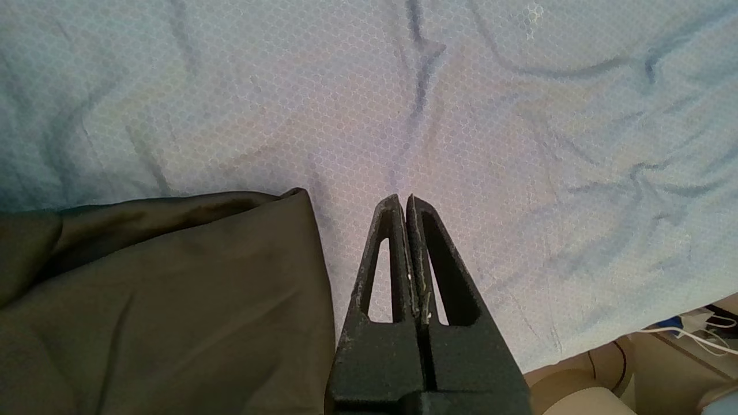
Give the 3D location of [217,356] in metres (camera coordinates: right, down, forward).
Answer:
(-0.137, 0.133, 0.338)

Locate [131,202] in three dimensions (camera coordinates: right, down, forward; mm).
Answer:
(-191, -7, 299)

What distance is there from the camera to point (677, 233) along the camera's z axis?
45.4cm

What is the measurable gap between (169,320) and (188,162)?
0.458 feet

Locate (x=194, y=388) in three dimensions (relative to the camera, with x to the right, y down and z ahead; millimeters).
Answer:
(-161, 164, 341)

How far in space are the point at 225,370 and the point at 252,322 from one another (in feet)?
0.174

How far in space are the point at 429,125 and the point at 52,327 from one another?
1.223 ft

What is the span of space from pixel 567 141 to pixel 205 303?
39.2 cm

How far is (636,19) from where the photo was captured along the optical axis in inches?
15.02

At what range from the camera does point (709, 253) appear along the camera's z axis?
18.69 inches

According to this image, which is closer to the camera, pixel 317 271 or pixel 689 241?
pixel 317 271

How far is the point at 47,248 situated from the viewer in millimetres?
278

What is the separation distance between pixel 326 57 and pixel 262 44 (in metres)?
0.054

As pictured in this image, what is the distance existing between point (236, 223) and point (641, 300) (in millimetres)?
491

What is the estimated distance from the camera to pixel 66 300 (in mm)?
304

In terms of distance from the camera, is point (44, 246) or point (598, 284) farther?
point (598, 284)

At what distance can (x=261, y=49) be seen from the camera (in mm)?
307

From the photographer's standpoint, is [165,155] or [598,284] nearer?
[165,155]

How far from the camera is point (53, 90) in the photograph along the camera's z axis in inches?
11.30

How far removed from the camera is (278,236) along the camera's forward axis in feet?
1.048

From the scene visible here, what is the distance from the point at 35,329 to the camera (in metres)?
0.312
